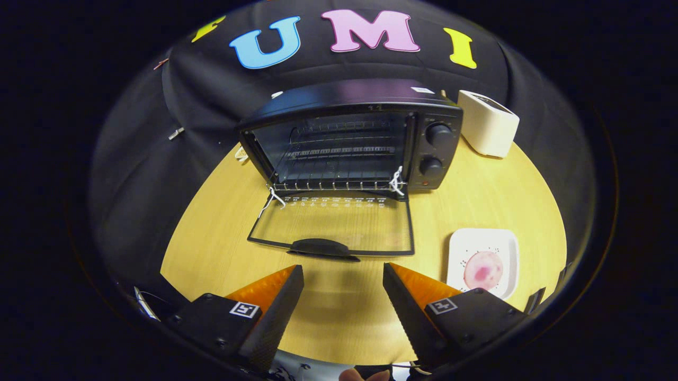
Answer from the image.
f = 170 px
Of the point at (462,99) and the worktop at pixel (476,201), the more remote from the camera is the point at (462,99).
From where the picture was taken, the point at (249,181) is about 434 mm away.
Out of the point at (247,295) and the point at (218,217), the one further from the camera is the point at (218,217).
